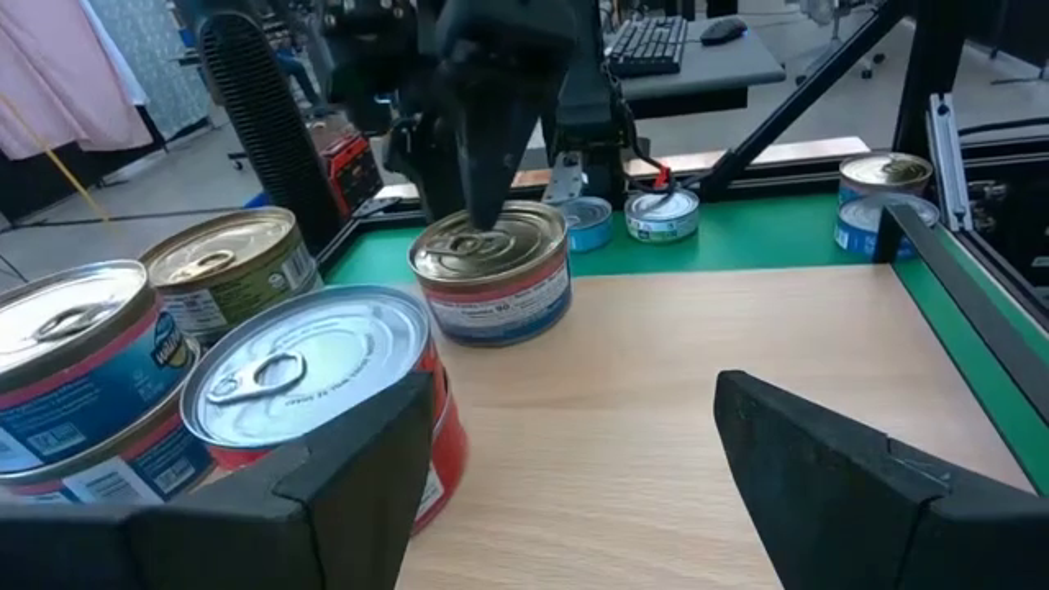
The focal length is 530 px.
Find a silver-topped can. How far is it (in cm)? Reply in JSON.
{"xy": [661, 213], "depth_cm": 61.2}
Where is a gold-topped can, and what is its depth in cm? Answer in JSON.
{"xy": [887, 171], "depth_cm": 57.3}
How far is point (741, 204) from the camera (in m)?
0.650
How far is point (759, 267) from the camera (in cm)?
53.6
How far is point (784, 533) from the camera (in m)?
0.083
